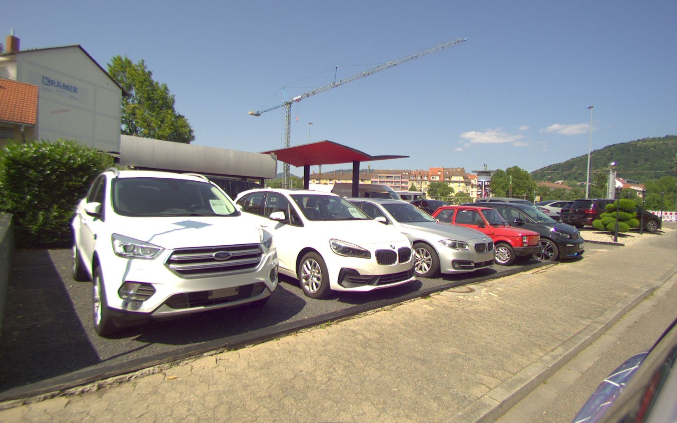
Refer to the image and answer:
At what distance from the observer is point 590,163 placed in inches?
1245

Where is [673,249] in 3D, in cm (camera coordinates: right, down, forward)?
(1242, 147, 1281)

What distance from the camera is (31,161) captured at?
752 cm

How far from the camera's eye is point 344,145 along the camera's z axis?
19.2 metres

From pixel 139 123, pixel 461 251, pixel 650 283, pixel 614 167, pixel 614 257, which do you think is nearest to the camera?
pixel 461 251

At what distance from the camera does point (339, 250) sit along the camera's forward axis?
469 centimetres

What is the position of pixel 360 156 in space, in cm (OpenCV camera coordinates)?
(153, -290, 2062)

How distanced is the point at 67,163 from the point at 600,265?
13.2m

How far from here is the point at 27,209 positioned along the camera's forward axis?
7.48m

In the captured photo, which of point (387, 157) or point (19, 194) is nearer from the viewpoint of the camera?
point (19, 194)

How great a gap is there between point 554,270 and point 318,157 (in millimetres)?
16548

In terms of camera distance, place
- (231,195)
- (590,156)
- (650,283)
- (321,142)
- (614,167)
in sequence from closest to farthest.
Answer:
(231,195)
(650,283)
(321,142)
(614,167)
(590,156)

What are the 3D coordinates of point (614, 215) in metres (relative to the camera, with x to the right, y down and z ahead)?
(12.89, 0.38, 16.08)

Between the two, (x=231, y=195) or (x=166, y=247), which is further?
(x=231, y=195)

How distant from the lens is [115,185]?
418cm

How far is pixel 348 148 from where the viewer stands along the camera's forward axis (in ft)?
63.7

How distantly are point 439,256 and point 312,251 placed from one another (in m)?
2.61

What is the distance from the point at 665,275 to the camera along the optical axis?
798 cm

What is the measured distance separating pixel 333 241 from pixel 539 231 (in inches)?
246

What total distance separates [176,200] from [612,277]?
8.79 meters

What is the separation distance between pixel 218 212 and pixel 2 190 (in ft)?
21.4

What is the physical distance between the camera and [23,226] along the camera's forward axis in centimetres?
750

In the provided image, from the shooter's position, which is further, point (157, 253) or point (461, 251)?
point (461, 251)
